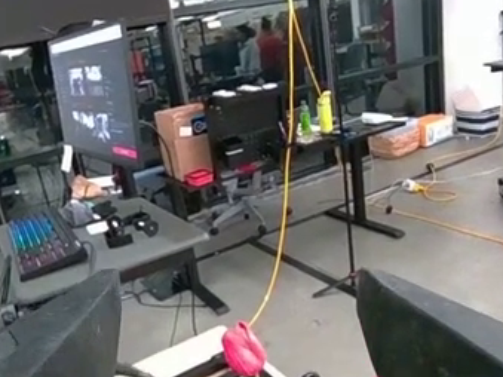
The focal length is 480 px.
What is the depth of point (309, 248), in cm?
337.7
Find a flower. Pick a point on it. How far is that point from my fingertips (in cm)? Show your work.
Where the fingertips would meet: pixel (251, 288), depth ≈ 10.9 cm
Flower: pixel (244, 349), depth ≈ 44.0 cm
Ahead = object depth - fingertip depth = 44.0 - 10.9 = 33.1 cm
Right of the fingertips ≈ 2.5 cm
Down from the fingertips ≈ 11.2 cm
Total distance = √(ahead² + right² + down²) = √(33.1² + 2.5² + 11.2²) = 35.0 cm
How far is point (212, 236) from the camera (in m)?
3.767
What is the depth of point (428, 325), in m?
0.079
